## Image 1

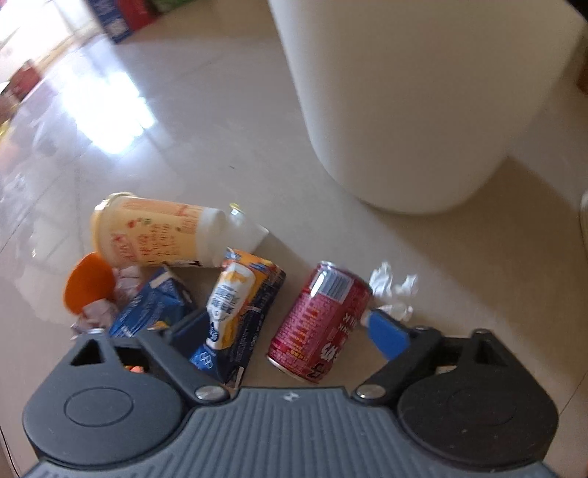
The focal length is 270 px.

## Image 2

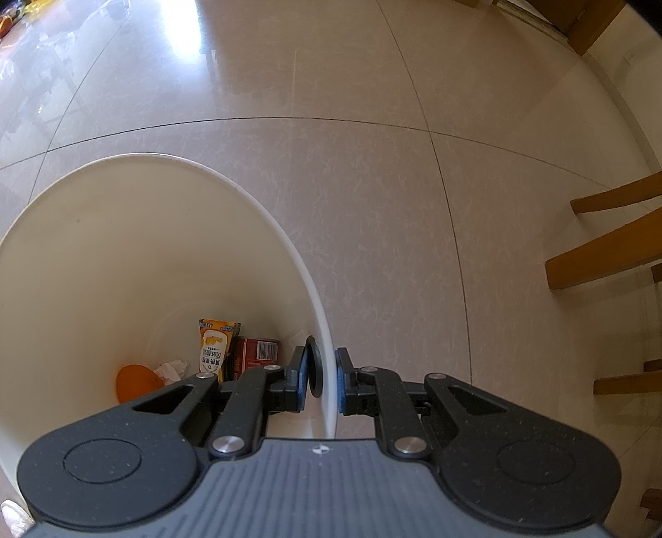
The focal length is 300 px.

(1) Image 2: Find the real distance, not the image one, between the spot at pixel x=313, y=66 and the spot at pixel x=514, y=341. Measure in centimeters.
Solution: 53
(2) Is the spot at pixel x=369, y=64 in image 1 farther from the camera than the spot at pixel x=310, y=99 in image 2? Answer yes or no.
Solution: No.
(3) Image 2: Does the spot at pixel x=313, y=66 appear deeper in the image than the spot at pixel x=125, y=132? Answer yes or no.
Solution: Yes.
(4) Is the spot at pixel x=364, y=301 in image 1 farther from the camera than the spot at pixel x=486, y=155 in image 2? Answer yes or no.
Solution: No.
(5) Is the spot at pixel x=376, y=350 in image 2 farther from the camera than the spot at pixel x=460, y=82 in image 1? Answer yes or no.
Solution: Yes.
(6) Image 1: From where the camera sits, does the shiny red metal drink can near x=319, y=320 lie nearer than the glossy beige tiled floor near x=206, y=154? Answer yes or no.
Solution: Yes.
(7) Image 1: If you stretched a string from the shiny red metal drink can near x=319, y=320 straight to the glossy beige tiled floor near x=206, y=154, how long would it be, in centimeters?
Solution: 25
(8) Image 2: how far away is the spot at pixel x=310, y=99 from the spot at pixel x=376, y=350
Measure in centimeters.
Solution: 36
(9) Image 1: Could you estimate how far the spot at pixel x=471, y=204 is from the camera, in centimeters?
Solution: 24
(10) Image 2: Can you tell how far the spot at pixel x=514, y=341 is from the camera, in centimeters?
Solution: 37
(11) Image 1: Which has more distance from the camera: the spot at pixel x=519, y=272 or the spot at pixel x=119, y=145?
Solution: spot at pixel x=119, y=145
